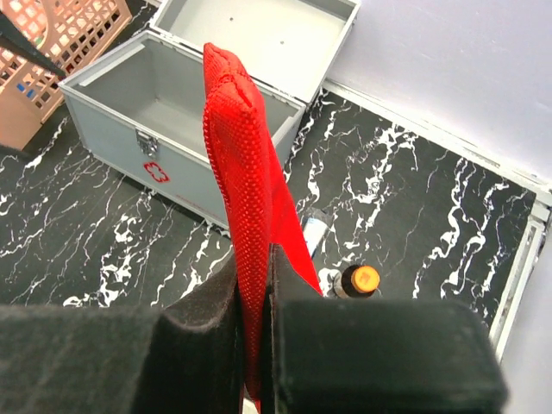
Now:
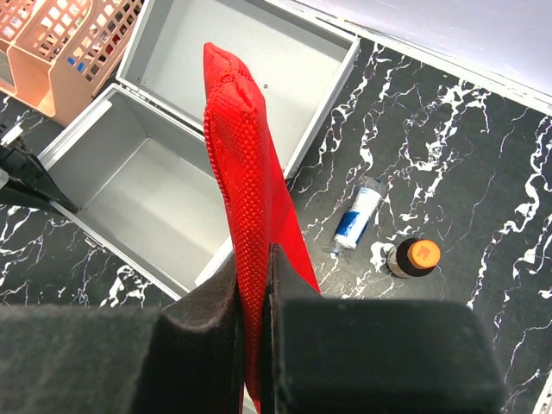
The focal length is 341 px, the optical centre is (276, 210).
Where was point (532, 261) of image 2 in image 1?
[456, 283]
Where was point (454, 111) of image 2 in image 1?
[389, 151]
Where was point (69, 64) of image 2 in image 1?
[18, 90]
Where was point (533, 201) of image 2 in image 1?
[454, 230]
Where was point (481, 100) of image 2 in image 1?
[411, 142]
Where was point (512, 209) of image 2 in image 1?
[438, 237]
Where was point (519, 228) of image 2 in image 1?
[444, 254]
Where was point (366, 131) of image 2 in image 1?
[314, 166]
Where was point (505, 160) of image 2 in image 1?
[431, 195]
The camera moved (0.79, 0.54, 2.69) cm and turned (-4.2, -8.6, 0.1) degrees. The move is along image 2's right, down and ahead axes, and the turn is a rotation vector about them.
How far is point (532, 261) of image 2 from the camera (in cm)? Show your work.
Same point in image 1: (456, 283)
Lens distortion: small
Corrected for the turn = (456, 283) rotated by (4.2, 8.6, -0.1) degrees = (525, 263)
Parallax in x = 525 - 532 = -7 px, too small to triangulate
Estimated depth ≈ 42.9 cm
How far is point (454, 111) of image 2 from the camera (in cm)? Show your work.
Same point in image 1: (389, 151)
Lens distortion: small
Corrected for the turn = (389, 151) rotated by (4.2, 8.6, -0.1) degrees = (452, 120)
Parallax in y = 120 - 111 = 9 px, too small to triangulate
Estimated depth ≈ 48.6 cm
